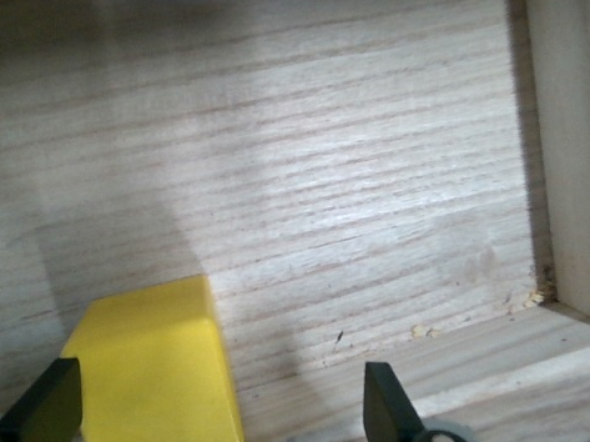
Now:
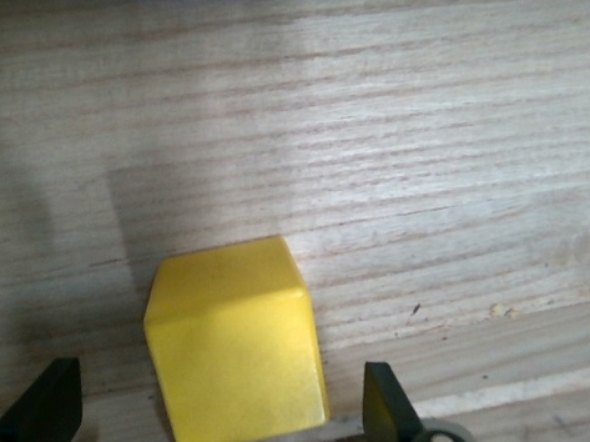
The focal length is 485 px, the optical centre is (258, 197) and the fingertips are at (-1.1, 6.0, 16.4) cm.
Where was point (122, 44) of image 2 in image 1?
[39, 113]
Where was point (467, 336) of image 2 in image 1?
[389, 358]
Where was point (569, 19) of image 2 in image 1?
[438, 61]
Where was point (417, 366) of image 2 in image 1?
[339, 391]
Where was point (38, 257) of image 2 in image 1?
out of view
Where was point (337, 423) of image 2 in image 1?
out of view
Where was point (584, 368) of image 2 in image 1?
[490, 377]
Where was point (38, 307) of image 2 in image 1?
out of view
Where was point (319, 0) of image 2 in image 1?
[213, 62]
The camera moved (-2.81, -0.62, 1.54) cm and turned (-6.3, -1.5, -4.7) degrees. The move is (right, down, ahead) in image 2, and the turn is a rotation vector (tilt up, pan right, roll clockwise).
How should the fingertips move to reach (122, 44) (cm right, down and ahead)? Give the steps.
In image 1: (39, 113)
Lens distortion: small
With the camera's turn undone = (39, 113) rotated by (6.3, 1.5, 4.7) degrees = (58, 40)
Parallax in x = 58 - 122 = -64 px
Pixels from centre = 58 - 258 = -200 px
Depth = (focal length * move right - pixels from centre * move ahead) / parallax = (485 * (-2.81) - (-200) * 1.54) / (-64) = (-1362.85 - (-308)) / (-64) = -1054.85 / (-64) = 16.5 cm
Right of the camera = (x - centre x) * depth / focal length = (122 - 258) * 16.5 / 485 = -4.6 cm
Down from the camera = (y - centre y) * depth / focal length = (44 - 197) * 16.5 / 485 = -5.2 cm
From the fingertips = (right, down, depth) - fingertips = (-4.6, -5.2, 16.5) - (-1.1, 6.0, 16.4) = (-3.5, -11.2, 0.1) cm
Between the fingers? no
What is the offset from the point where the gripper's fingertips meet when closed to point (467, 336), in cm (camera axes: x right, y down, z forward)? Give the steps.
In image 1: (389, 358)
Lens distortion: small
With the camera's turn undone = (389, 358) rotated by (6.3, 1.5, 4.7) degrees = (387, 312)
Parallax in x = 387 - 467 = -80 px
Pixels from centre = 387 - 258 = 129 px
Depth = (focal length * move right - pixels from centre * move ahead) / parallax = (485 * (-2.81) - 129 * 1.54) / (-80) = (-1362.85 - 198.66) / (-80) = -1561.51 / (-80) = 19.5 cm
Right of the camera = (x - centre x) * depth / focal length = (467 - 258) * 19.5 / 485 = 8.4 cm
Down from the camera = (y - centre y) * depth / focal length = (336 - 197) * 19.5 / 485 = 5.6 cm
From the fingertips = (right, down, depth) - fingertips = (8.4, 5.6, 19.5) - (-1.1, 6.0, 16.4) = (9.5, -0.4, 3.1) cm
Between the fingers? no
